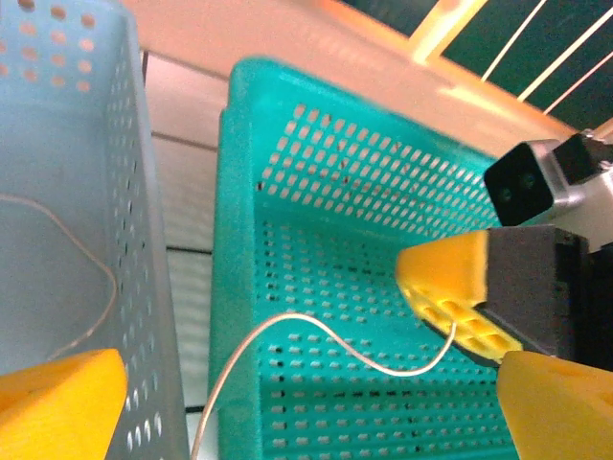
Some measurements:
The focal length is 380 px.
### Would the light blue basket located at (78,152) mostly fit inside a crop of the image's left half?
yes

### Splitting the photo down the middle, which half would be wrong to throw away if the part of the light blue basket located at (78,152) is needed, right or left?
left

